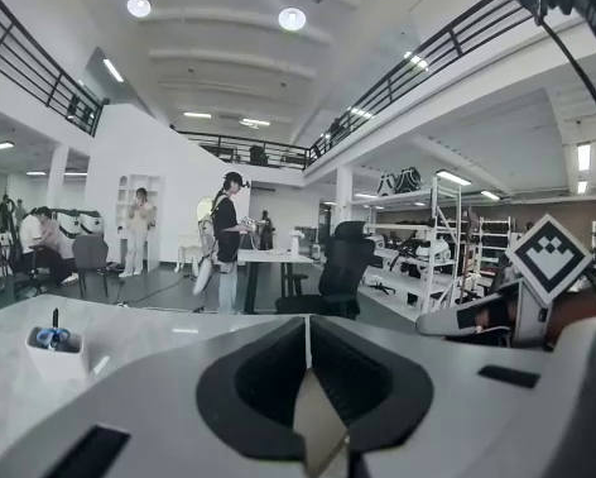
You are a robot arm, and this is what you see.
[request] Guess how far pixel column 422, row 89 is from the lens. In metres, please.
[reply] 1.55
[request] Report the point-to-point distance between pixel column 422, row 89 and pixel column 135, row 165. In metres, please.
[reply] 4.99
[request] From the camera, how far is pixel column 331, row 176 (metres)?
[reply] 4.37
[request] Distance of pixel column 159, row 200 from the lens (metres)?
[reply] 3.32
